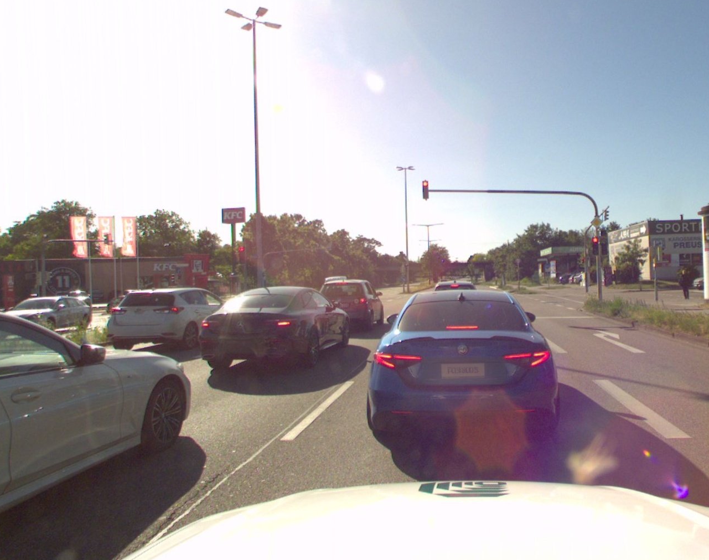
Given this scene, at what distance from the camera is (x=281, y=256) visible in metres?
74.9

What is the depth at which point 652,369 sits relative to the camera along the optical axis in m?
8.16

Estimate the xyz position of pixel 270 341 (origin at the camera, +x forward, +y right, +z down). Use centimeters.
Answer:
(911, -124, 97)

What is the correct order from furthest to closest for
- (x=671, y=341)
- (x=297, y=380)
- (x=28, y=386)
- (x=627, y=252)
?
(x=627, y=252), (x=671, y=341), (x=297, y=380), (x=28, y=386)

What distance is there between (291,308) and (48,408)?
5.60 metres

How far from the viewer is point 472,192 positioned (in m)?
24.4

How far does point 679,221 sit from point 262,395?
179 feet

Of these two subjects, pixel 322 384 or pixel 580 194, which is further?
pixel 580 194

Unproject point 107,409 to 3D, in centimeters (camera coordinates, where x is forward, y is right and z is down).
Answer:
(454, -181, 97)

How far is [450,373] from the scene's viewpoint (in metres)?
4.68

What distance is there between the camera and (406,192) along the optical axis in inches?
2427

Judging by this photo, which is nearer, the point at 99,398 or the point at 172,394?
the point at 99,398

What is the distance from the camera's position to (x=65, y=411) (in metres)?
4.15

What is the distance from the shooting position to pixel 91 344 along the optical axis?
4.33 metres

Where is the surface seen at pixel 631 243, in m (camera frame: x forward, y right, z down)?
(48.87, 27.48, -3.59)

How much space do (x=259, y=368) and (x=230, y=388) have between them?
0.99 meters

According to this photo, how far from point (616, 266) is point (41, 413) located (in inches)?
2346

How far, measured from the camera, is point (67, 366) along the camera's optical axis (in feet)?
13.9

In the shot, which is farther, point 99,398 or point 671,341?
point 671,341

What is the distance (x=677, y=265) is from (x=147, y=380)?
185 ft

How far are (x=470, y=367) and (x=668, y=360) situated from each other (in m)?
6.41

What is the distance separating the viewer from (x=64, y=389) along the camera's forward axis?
4153mm

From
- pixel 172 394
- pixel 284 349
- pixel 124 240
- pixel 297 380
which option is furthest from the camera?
pixel 124 240
